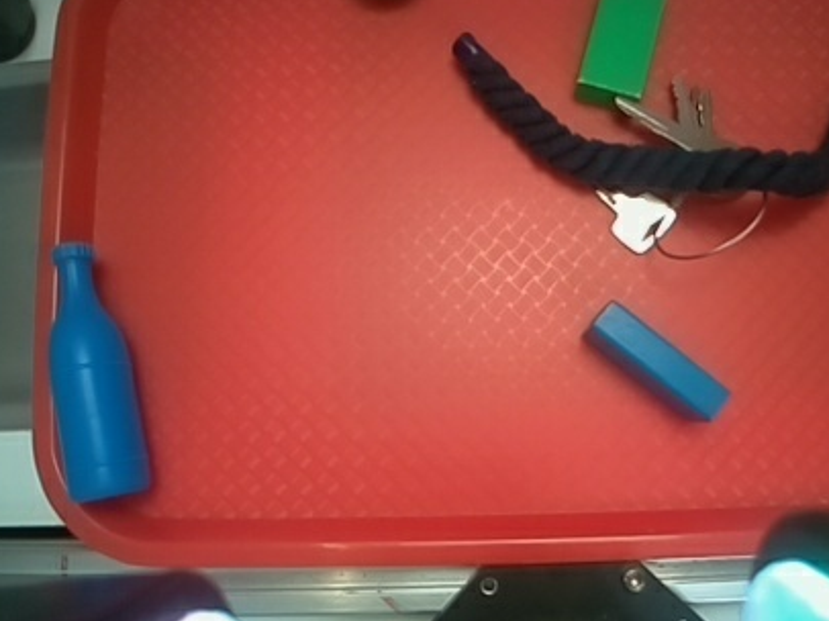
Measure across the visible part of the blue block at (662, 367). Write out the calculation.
Actual size ~ 6.5 cm
Opposite edges: (597, 317), (717, 411)
Size in the image = sqrt((717 - 597)**2 + (411 - 317)**2) = 152 px
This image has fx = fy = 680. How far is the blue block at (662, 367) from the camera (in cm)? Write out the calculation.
Distance from the camera = focal length * actual size / size in the image = 680 * 6.5 / 152 = 29.1 cm
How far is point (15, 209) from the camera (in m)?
0.310
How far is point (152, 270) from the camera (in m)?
0.303
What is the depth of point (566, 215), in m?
0.310
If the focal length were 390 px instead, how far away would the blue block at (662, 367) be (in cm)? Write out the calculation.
Distance from the camera = focal length * actual size / size in the image = 390 * 6.5 / 152 = 16.7 cm
